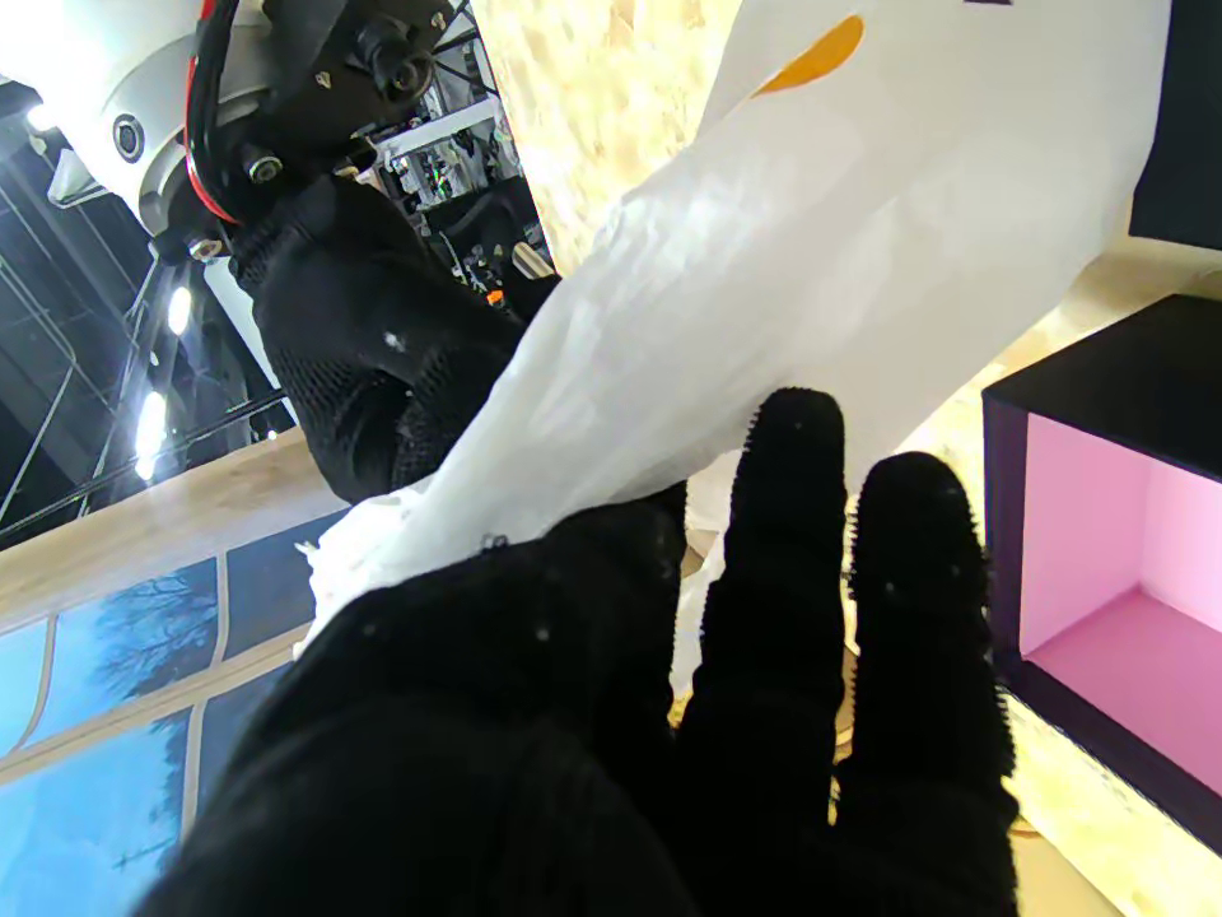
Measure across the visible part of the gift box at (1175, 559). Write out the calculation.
Real size ≈ 15.7 cm
Opposite edges: (1175, 297), (1175, 818)
Size in pixels = 818 − 297 = 521 px
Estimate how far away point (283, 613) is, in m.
0.792
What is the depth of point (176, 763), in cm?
62.1
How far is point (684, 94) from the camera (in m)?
0.423
